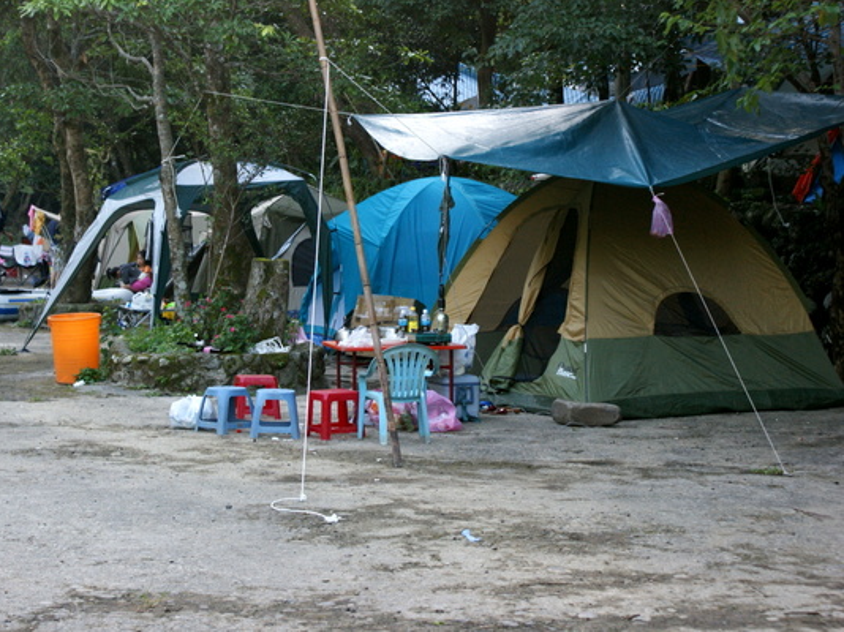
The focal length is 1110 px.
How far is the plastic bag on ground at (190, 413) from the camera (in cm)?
916.4
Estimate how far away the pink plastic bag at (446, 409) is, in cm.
932.8
